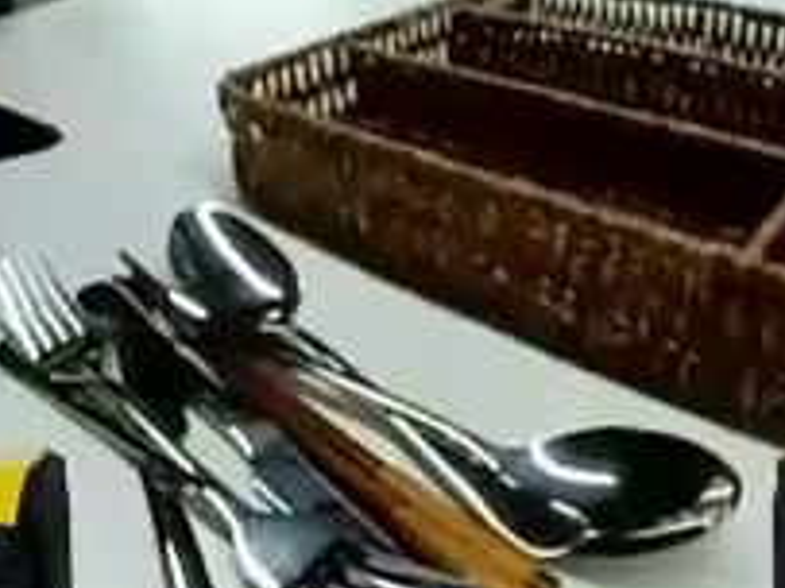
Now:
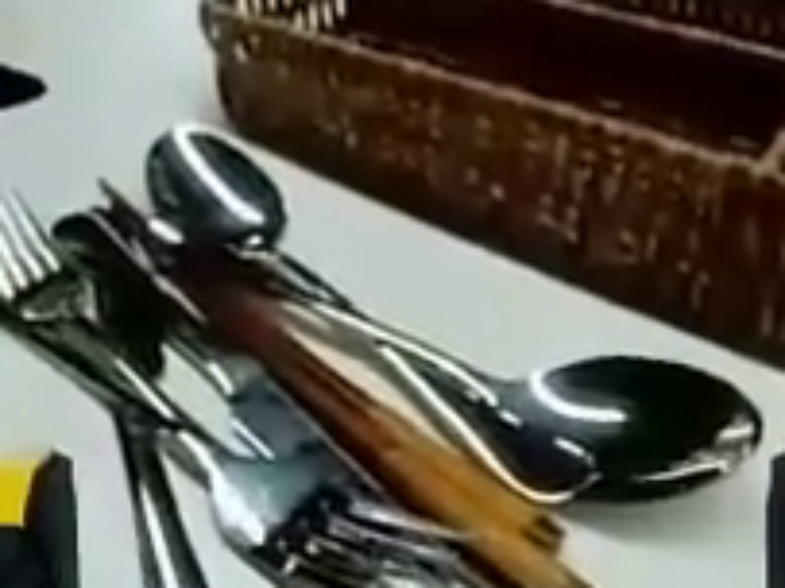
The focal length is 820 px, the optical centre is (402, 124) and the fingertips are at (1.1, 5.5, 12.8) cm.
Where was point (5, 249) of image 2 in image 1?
[31, 313]
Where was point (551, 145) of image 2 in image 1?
[551, 232]
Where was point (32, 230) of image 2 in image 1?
[58, 296]
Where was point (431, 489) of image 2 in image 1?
[437, 543]
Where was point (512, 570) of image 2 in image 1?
out of view
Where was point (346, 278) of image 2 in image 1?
[357, 351]
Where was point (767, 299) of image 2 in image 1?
[749, 376]
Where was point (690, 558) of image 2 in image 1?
out of view
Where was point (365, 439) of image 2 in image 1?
[376, 497]
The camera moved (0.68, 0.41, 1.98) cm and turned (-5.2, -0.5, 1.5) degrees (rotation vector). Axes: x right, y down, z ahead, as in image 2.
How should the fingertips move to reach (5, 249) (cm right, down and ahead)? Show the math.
In image 1: (31, 313)
Lens distortion: large, but it has little effect on this depth
Without the rotation = (31, 313) rotated by (5.2, 0.5, -1.5) degrees = (50, 245)
Parallax in x = 50 - 5 = 45 px
Pixels from centre = 50 - 402 = -352 px
Depth = (focal length · move right - pixels from centre · move ahead) / parallax = (820 · 0.68 - (-352) · 1.98) / 45 = (557.6 - (-696.96)) / 45 = 1254.56 / 45 = 27.9 cm
Right of the camera ≈ -14.8 cm
Down from the camera ≈ 4.7 cm
From the fingertips = (right, down, depth) - fingertips = (-14.8, 4.7, 27.9) - (1.1, 5.5, 12.8) = (-15.9, -0.8, 15.1) cm
Would the fingertips close on that exact spot? no
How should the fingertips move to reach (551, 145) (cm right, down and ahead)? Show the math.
In image 1: (551, 232)
Lens distortion: small
Without the rotation = (551, 232) rotated by (5.2, 0.5, -1.5) degrees = (559, 153)
Parallax in x = 559 - 551 = 8 px, too small to triangulate
Depth by eye ≈ 23.4 cm
Right of the camera = (x - centre x) · depth / focal length = (551 - 402) · 23.4 / 820 = 4.3 cm
Down from the camera = (y - centre y) · depth / focal length = (145 - 124) · 23.4 / 820 = 0.6 cm
From the fingertips = (right, down, depth) - fingertips = (4.3, 0.6, 23.4) - (1.1, 5.5, 12.8) = (3.2, -4.9, 10.6) cm
Would the fingertips close on that exact spot? no
